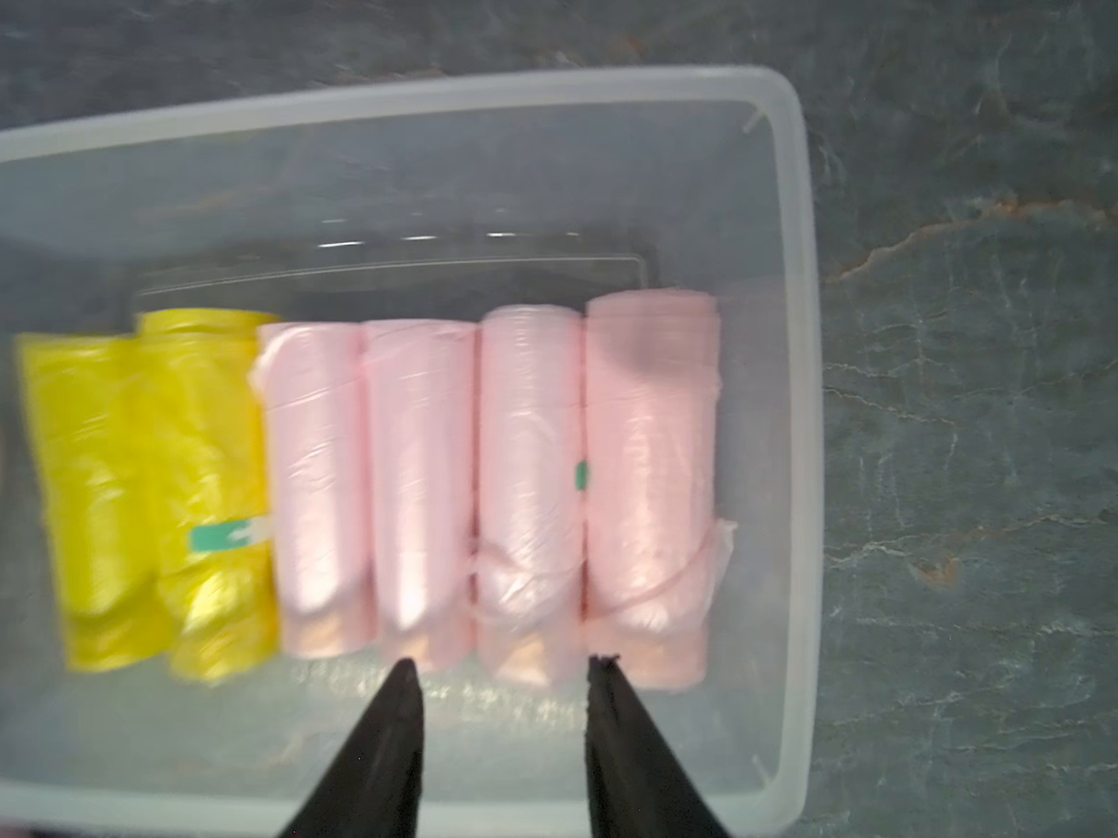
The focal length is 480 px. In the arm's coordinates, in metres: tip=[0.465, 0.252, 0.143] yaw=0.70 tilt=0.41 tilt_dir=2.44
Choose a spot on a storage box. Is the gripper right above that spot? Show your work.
Storage box: at (427, 198)
Where the gripper would land: (516, 556)
Gap right in the picture ≈ -0.043 m
Gap up in the picture ≈ 0.135 m
Picture right, in the arm's axes = (cos(yaw), sin(yaw)) = (cos(0.70), sin(0.70)) = (0.765, 0.644)
Picture up, in the arm's axes = (-sin(yaw), cos(yaw)) = (-0.644, 0.765)
Move = gap right · picture right + gap up · picture up = -0.043 · (0.765, 0.644) + 0.135 · (-0.644, 0.765) = (-0.120, 0.076) m
Target = tip + move = (0.465, 0.252) + (-0.120, 0.076) = (0.345, 0.328) m
Length of the move = √((-0.120)² + 0.076²) = 0.142 m
Lined up (within 0.02 m)? 0.142 ≥ 0.02, so no
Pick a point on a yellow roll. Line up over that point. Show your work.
Yellow roll: at (75, 370)
Where the gripper would land: (516, 556)
Gap right in the picture ≈ -0.168 m
Gap up in the picture ≈ 0.062 m
Picture right, in the arm's axes = (cos(yaw), sin(yaw)) = (cos(0.70), sin(0.70)) = (0.765, 0.644)
Picture up, in the arm's axes = (-sin(yaw), cos(yaw)) = (-0.644, 0.765)
Move = gap right · picture right + gap up · picture up = -0.168 · (0.765, 0.644) + 0.062 · (-0.644, 0.765) = (-0.168, -0.061) m
Target = tip + move = (0.465, 0.252) + (-0.168, -0.061) = (0.297, 0.191) m
Length of the move = √((-0.168)² + (-0.061)²) = 0.179 m
Lined up to begin with (within 0.02 m)? 0.179 ≥ 0.02, so no
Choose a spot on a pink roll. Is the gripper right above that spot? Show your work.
Pink roll: at (418, 355)
Where the gripper would land: (516, 556)
Gap right in the picture ≈ -0.036 m
Gap up in the picture ≈ 0.067 m
Picture right, in the arm's axes = (cos(yaw), sin(yaw)) = (cos(0.70), sin(0.70)) = (0.765, 0.644)
Picture up, in the arm's axes = (-sin(yaw), cos(yaw)) = (-0.644, 0.765)
Move = gap right · picture right + gap up · picture up = -0.036 · (0.765, 0.644) + 0.067 · (-0.644, 0.765) = (-0.071, 0.028) m
Target = tip + move = (0.465, 0.252) + (-0.071, 0.028) = (0.394, 0.280) m
Length of the move = √((-0.071)² + 0.028²) = 0.076 m
Lined up (within 0.02 m)? 0.076 ≥ 0.02, so no
